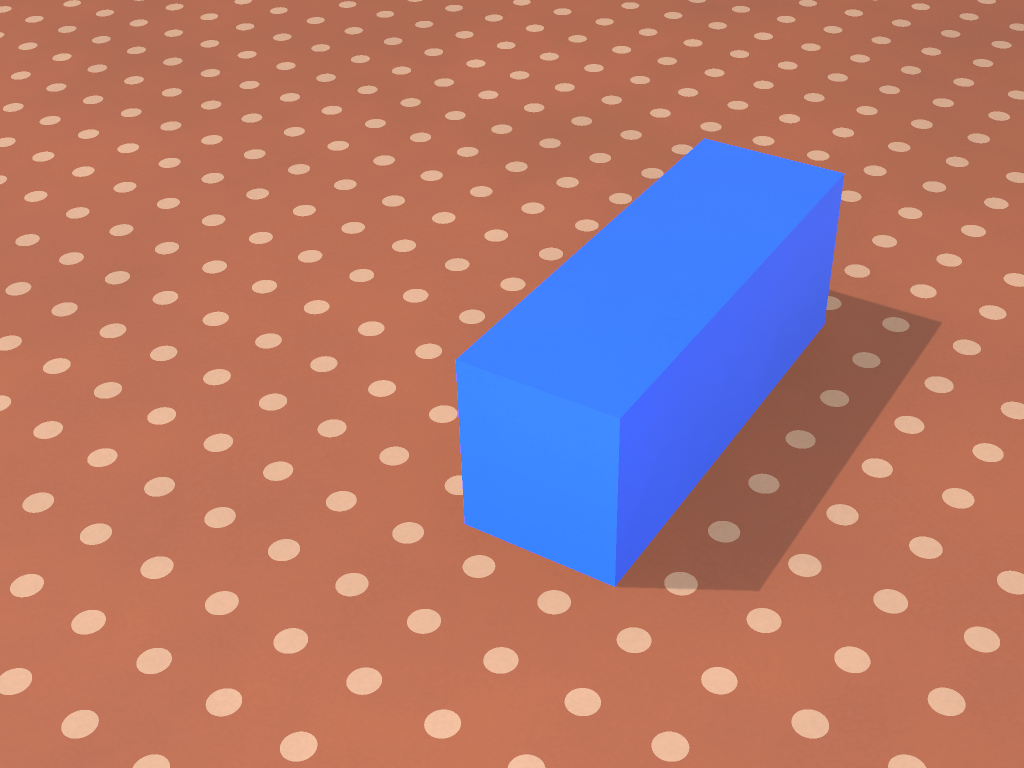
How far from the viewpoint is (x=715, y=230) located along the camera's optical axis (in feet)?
0.855

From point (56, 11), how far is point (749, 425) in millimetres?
291

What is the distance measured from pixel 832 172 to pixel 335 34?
0.667 feet

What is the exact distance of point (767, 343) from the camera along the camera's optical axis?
0.268m

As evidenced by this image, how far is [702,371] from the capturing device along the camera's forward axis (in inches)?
9.50

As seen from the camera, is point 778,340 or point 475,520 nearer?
point 475,520

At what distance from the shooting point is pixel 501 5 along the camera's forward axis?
0.446m

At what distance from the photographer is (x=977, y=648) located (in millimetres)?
224

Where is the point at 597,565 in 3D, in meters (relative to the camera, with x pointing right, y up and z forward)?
(0.014, -0.031, 0.237)

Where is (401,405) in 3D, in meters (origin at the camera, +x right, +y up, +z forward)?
(-0.022, -0.004, 0.279)

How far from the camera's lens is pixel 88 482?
0.262 metres

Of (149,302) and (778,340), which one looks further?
(149,302)

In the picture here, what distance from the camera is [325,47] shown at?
423mm

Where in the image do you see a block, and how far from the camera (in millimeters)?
[644,356], 229 millimeters

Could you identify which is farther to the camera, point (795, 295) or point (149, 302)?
point (149, 302)

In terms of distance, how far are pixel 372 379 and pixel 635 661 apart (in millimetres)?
91

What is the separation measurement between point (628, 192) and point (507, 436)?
0.131 meters

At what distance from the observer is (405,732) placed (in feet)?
0.699
